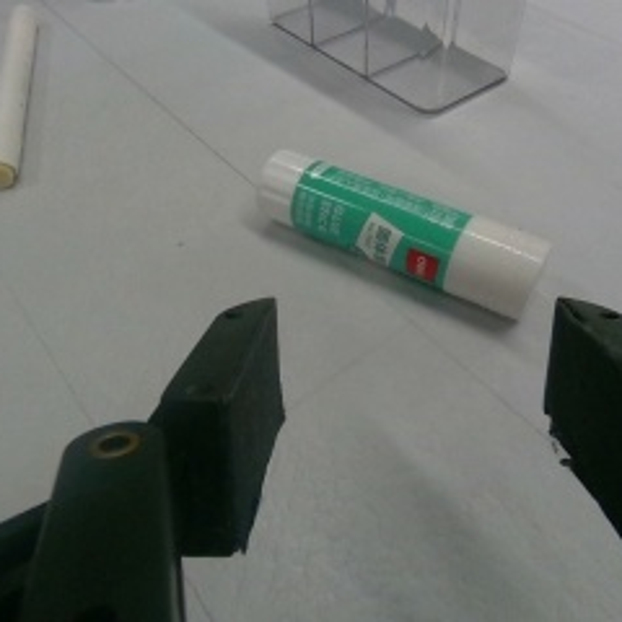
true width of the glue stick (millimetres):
24
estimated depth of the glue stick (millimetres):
174
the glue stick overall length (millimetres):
95
